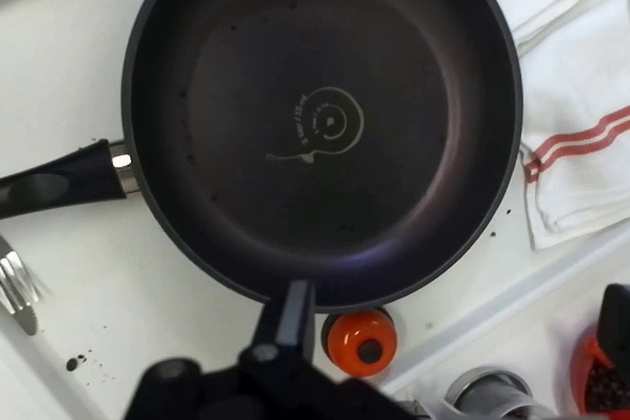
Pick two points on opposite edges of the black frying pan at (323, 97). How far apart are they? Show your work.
Real size ≈ 29.1 cm
Opposite edges: (127, 148), (517, 148)
Size in the image = 517 - 127 = 390 px
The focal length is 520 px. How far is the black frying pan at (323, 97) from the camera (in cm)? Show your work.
Distance from the camera = focal length * real size / size in the image = 520 * 29.1 / 390 = 38.8 cm
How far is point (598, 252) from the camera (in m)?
0.53
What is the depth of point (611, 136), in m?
0.47
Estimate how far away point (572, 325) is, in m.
0.55
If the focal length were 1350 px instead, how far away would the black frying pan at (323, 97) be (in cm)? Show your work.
Distance from the camera = focal length * real size / size in the image = 1350 * 29.1 / 390 = 100.7 cm
